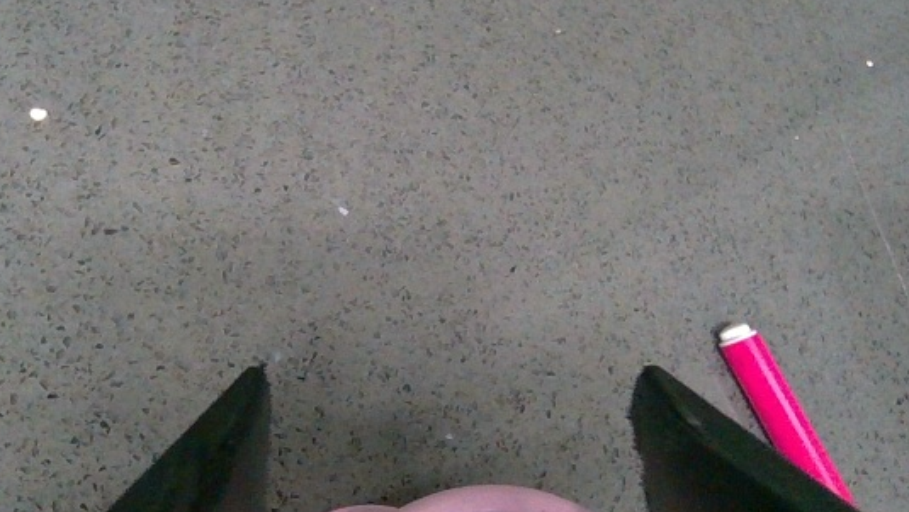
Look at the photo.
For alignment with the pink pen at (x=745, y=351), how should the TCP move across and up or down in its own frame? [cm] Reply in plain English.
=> It's 13.8 cm to the right and 10.5 cm down in the gripper's frame.
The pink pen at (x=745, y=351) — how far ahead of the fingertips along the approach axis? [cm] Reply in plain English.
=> 13.4 cm.
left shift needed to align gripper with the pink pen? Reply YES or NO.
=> NO
